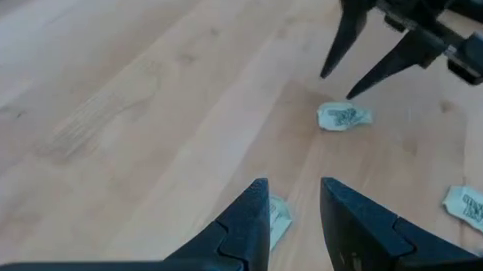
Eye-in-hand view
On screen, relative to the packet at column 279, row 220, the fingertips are higher.
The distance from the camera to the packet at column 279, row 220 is 0.23 m.
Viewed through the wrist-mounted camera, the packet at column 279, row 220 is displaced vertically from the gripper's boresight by 0.09 m down.
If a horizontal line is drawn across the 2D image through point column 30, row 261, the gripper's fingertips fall above it.
